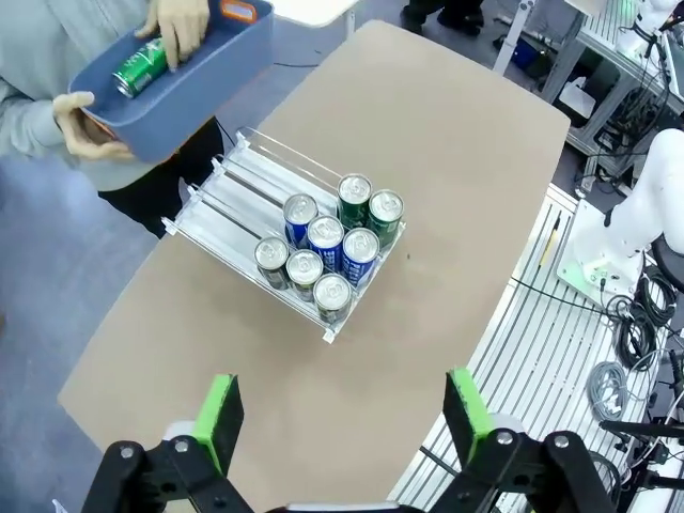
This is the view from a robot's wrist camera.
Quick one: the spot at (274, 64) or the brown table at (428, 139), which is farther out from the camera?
spot at (274, 64)
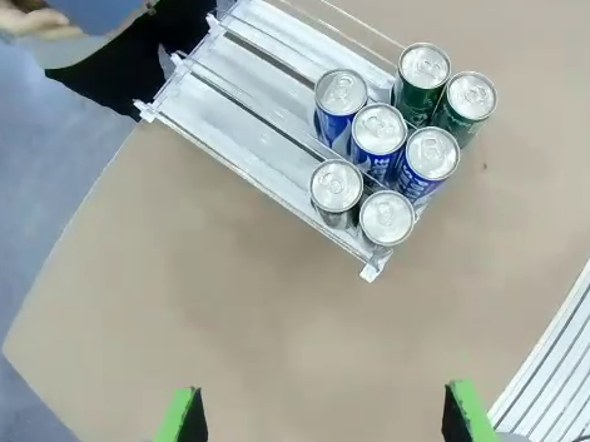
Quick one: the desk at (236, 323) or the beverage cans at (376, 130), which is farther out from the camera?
desk
